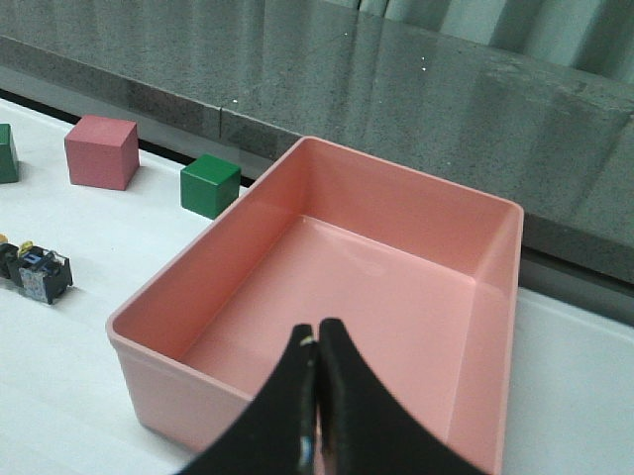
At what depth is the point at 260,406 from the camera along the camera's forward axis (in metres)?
0.078

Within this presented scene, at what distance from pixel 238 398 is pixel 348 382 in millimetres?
206

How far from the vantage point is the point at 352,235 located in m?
0.569

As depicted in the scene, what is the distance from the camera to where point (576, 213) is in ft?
1.682

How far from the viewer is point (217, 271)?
0.412m

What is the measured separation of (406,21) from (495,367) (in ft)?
3.068

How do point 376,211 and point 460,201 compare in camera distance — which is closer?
point 460,201

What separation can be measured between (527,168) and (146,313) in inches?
18.22

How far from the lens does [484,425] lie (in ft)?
1.019

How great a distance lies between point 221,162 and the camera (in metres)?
0.564

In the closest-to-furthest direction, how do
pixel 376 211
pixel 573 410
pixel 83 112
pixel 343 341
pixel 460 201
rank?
pixel 343 341 → pixel 573 410 → pixel 460 201 → pixel 376 211 → pixel 83 112

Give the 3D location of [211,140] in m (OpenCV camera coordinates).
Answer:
(-0.126, -0.106, 0.599)

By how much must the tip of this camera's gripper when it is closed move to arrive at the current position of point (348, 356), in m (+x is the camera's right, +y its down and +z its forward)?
(0.004, -0.007, -0.023)

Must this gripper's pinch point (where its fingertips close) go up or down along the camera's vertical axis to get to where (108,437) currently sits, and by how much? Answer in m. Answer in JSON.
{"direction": "down", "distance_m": 0.116}

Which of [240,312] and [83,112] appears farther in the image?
[83,112]

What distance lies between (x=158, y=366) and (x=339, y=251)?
28.4cm

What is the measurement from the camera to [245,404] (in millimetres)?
273

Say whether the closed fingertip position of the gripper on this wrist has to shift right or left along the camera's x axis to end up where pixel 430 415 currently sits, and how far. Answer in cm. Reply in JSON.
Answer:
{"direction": "right", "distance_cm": 9.1}

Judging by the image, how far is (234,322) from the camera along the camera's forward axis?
1.426 ft

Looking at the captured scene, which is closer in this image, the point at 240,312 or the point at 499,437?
the point at 499,437

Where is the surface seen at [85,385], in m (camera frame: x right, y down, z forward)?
(-0.172, 0.120, 0.372)

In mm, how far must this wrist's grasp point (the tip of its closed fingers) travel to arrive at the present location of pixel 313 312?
348

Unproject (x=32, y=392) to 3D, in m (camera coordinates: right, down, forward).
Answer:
(-0.206, 0.122, 0.361)

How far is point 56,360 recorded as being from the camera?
1.263ft

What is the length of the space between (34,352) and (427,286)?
0.367 metres

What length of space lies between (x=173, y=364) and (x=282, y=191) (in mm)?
258

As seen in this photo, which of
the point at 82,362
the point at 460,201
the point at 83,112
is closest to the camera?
the point at 82,362
